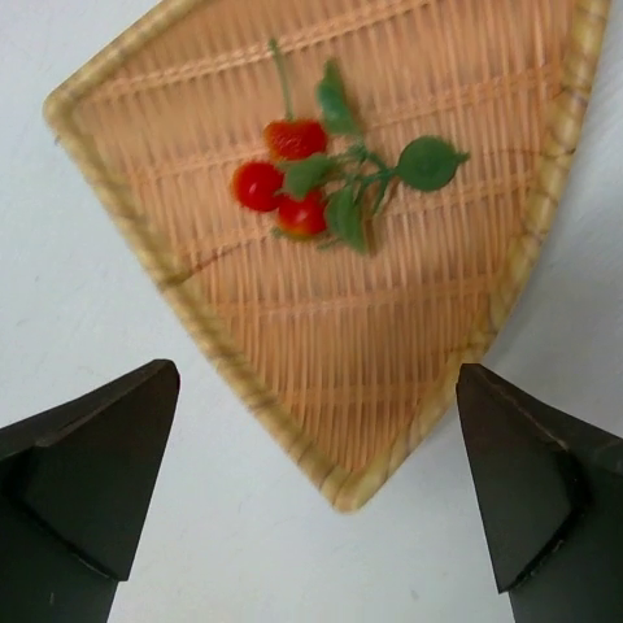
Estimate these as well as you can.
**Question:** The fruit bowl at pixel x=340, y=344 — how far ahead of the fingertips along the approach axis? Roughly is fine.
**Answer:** Approximately 0.06 meters.

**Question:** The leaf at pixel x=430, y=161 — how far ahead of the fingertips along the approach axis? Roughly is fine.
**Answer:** Approximately 0.10 meters.

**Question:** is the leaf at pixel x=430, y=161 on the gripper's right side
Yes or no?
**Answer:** Yes.

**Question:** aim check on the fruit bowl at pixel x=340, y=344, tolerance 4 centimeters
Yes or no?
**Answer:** No.

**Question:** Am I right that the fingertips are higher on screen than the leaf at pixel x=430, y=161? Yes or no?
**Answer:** No.

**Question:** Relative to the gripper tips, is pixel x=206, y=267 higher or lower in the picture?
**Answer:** Higher.

